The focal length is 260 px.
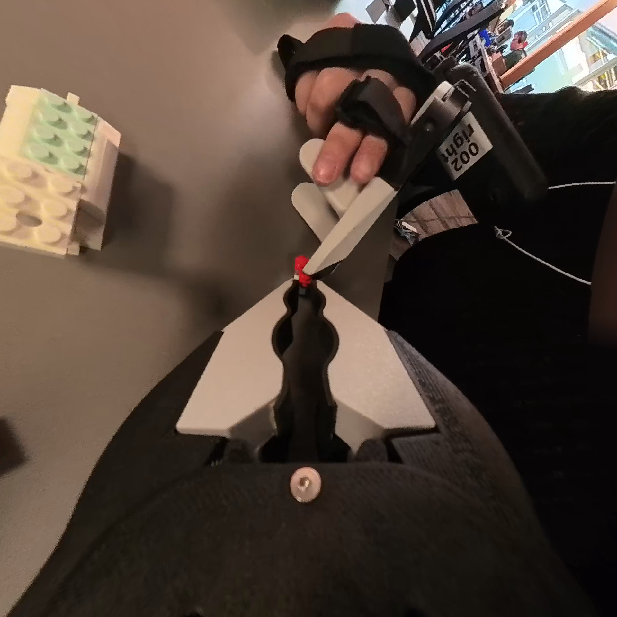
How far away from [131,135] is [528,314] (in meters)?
0.29

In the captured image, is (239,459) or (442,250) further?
(442,250)

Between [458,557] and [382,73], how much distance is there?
217 mm

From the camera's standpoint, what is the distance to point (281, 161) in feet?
0.67

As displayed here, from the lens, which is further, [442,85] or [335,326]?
[442,85]

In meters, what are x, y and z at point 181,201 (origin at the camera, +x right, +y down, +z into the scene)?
(-0.070, -0.059, 0.142)

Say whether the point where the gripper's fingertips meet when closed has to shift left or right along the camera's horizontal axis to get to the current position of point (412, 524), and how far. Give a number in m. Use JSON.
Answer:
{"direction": "right", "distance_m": 0.018}

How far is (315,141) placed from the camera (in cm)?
14.8

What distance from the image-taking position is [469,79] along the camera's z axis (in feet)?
0.58

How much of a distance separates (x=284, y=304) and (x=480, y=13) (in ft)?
9.02

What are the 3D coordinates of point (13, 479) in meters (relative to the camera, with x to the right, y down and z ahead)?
(-0.093, 0.054, 0.081)

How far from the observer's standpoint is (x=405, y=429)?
0.06 meters

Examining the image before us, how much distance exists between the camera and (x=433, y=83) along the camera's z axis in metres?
0.17

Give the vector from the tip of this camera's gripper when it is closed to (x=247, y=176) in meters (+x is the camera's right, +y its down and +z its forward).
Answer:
(-0.042, -0.075, 0.025)

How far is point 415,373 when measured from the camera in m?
0.08

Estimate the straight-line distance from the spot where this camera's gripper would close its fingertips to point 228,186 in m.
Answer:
0.08

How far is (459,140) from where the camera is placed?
0.624 ft

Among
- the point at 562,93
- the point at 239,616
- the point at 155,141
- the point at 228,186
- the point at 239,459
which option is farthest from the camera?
the point at 562,93

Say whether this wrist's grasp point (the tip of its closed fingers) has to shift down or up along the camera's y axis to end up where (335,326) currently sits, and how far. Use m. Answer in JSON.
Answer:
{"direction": "down", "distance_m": 0.022}

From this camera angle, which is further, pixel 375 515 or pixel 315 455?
pixel 315 455

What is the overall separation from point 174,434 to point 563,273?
0.945 ft

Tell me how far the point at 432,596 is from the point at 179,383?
7.0cm

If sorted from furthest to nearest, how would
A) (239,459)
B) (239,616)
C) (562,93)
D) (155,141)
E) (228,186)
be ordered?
1. (562,93)
2. (228,186)
3. (155,141)
4. (239,459)
5. (239,616)

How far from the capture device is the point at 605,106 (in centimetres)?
24.2

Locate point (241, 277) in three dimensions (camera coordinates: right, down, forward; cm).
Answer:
(-4.0, -1.8, 15.4)

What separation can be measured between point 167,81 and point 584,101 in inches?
14.85

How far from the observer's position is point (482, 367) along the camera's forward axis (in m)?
0.21
